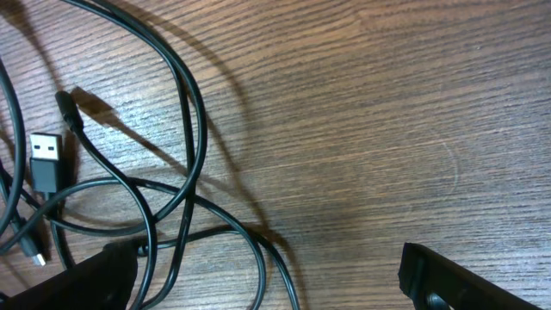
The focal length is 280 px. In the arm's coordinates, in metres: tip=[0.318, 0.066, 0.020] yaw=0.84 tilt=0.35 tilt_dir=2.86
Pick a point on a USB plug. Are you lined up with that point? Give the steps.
USB plug: pixel (47, 159)
Spot straight below the gripper: (283, 224)
Error right in the picture ≈ -0.117 m
Error up in the picture ≈ 0.027 m
Picture right, in the arm's axes = (cos(yaw), sin(yaw)) = (cos(0.84), sin(0.84)) = (0.667, 0.745)
Picture up, in the arm's axes = (-sin(yaw), cos(yaw)) = (-0.745, 0.667)
Move = error right · picture right + error up · picture up = -0.117 · (0.667, 0.745) + 0.027 · (-0.745, 0.667) = (-0.098, -0.069) m
New position = tip + move = (0.318, 0.066) + (-0.098, -0.069) = (0.220, -0.003) m
Length of the move = √((-0.098)² + (-0.069)²) = 0.120 m
Lined up (within 0.02 m)? 0.120 ≥ 0.02, so no
